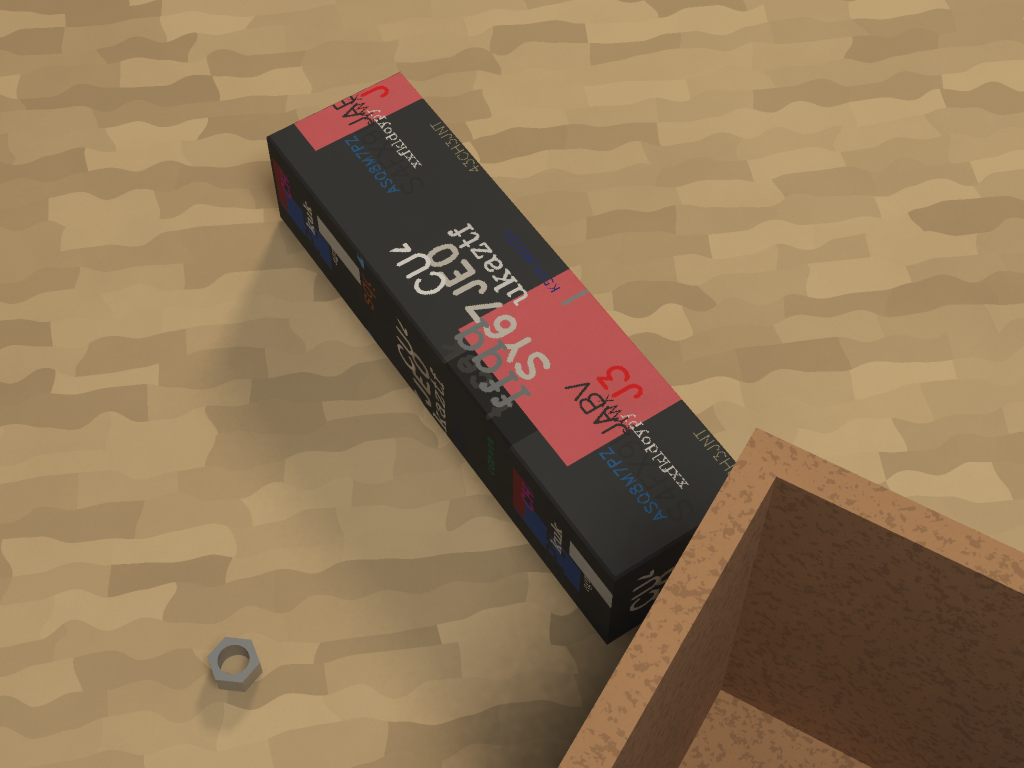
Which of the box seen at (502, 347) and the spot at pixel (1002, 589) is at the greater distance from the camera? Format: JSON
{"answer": "box seen at (502, 347)"}

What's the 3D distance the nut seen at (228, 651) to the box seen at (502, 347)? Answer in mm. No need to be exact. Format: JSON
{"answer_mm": 114}

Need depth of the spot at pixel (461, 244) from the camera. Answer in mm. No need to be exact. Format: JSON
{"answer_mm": 511}

